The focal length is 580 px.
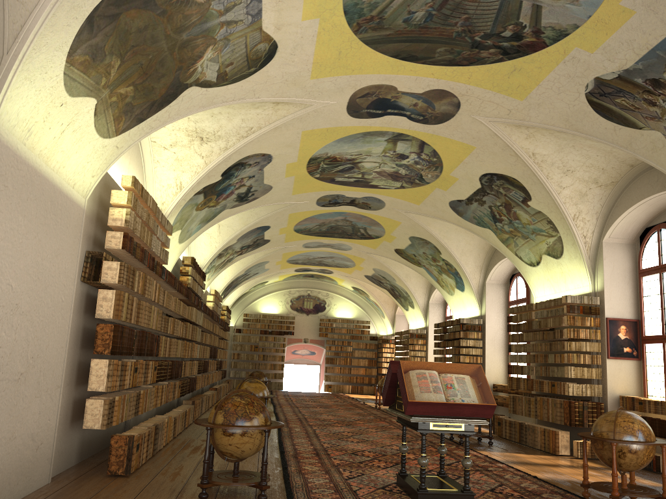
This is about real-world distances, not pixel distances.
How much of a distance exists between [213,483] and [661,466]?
9247mm

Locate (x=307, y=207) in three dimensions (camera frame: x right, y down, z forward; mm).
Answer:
(-900, -1923, 20736)

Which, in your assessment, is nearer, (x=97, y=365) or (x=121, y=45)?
(x=121, y=45)

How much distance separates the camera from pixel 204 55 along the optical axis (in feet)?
28.8

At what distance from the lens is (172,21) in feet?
24.8

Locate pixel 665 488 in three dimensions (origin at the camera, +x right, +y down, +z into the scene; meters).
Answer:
(4.84, 3.32, 8.39)

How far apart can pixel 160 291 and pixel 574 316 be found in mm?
10645

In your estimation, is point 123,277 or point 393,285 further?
point 393,285

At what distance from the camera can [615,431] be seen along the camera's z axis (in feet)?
28.1

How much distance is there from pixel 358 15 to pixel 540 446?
11.1 meters

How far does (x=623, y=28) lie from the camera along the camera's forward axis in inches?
344

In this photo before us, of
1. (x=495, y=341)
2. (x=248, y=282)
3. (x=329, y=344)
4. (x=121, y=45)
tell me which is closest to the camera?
(x=121, y=45)

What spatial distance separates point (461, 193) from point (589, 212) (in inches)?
147

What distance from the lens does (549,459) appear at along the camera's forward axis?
42.4ft

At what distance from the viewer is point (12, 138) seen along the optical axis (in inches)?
250

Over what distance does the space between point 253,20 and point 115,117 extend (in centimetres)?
249

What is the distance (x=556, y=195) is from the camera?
1407 cm

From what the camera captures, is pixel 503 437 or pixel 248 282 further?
pixel 248 282

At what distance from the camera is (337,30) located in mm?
9503

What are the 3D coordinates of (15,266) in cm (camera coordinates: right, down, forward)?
(-366, 6, 666)

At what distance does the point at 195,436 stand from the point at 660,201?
12079 millimetres

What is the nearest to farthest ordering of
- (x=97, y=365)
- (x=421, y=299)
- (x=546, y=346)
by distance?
1. (x=97, y=365)
2. (x=546, y=346)
3. (x=421, y=299)

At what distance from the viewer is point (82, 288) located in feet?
30.7
